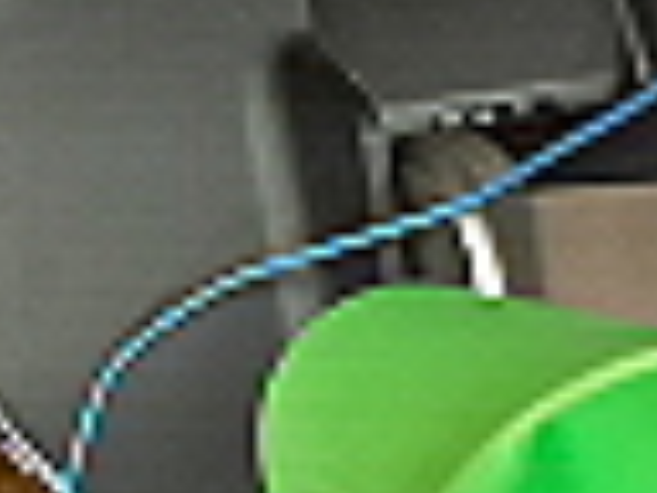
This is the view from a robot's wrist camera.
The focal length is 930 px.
So how far away from us is point <569, 344> in this picture in inches? A rough figure will do.

6

So how far away from us is point <210, 344> in this picture in inches? A rough figure will do.

16

So how far away from us is point <46, 148> in this picture in inches? A rough figure will do.

15

So how far away from us is point <374, 272> in this picture in inches? A rough figure will do.

16

So how far away from us is point <528, 415> in this picture in inches? A rough figure will do.

6

So how far away from us is point <384, 46> in this picture in inches? A rough figure will do.

18

Depth estimate for point <405, 5>, please. Measure in inches. A rough figure will do.

18

